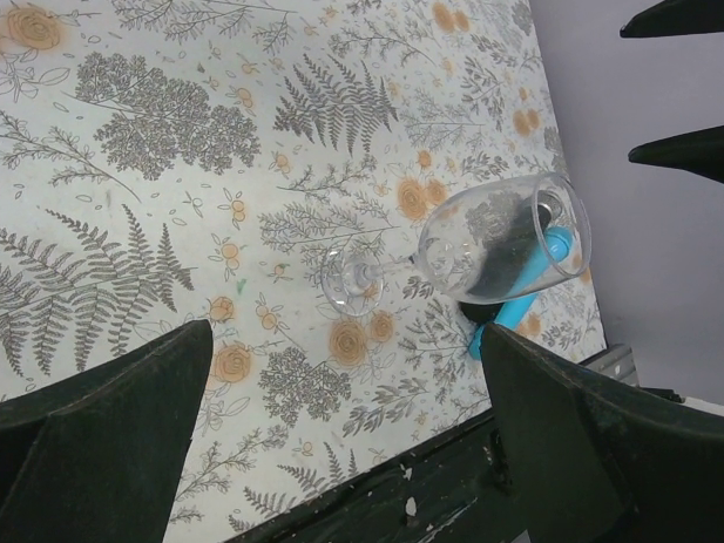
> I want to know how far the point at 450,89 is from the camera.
55.8 cm
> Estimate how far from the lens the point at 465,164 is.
55.2 cm
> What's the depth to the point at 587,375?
10.0 cm
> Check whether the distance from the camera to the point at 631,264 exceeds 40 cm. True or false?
true
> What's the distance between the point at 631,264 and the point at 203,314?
66.6 cm
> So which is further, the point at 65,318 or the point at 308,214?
the point at 308,214
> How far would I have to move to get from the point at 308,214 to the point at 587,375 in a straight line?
31.6 cm
